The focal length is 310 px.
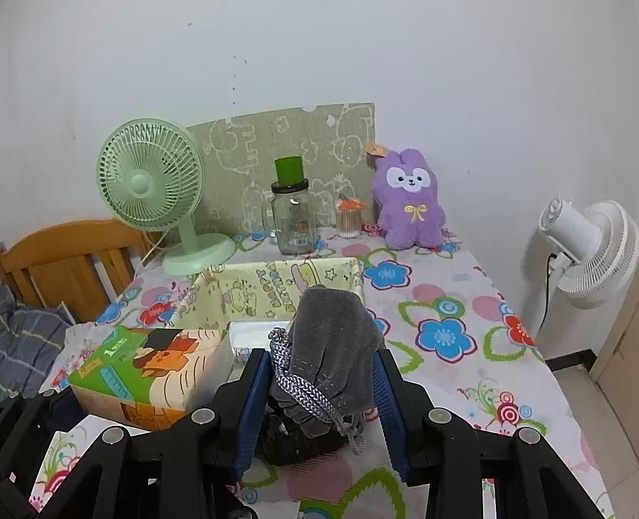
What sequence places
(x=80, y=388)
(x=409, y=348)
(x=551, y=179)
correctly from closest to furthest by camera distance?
(x=80, y=388) < (x=409, y=348) < (x=551, y=179)

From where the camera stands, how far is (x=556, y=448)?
190 mm

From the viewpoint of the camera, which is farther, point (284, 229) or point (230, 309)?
point (284, 229)

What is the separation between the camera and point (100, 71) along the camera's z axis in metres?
0.52

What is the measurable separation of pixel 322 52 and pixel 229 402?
669mm

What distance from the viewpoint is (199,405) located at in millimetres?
103

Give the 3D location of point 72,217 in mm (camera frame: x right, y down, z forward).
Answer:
(-751, -142, 706)

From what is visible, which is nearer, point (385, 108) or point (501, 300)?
point (501, 300)

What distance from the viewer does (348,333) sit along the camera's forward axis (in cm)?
11.6

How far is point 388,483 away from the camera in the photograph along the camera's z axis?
0.21m

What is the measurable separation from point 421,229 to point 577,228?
0.39 metres

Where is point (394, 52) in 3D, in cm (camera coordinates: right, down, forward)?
(15.7, -44.8, 53.6)

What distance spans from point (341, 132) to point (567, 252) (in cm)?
60.0

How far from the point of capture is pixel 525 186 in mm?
655

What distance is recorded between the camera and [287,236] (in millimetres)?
582

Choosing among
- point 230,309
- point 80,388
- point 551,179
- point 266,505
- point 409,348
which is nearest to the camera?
point 80,388

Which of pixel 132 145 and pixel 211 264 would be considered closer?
pixel 132 145

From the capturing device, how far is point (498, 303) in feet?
1.33

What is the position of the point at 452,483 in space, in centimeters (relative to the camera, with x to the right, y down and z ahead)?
(2.9, 4.7, 4.8)

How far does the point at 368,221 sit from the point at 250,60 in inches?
18.21

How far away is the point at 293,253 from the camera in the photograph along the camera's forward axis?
1.986ft

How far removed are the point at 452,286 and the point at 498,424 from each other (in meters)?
0.25

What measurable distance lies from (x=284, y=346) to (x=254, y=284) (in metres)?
0.27
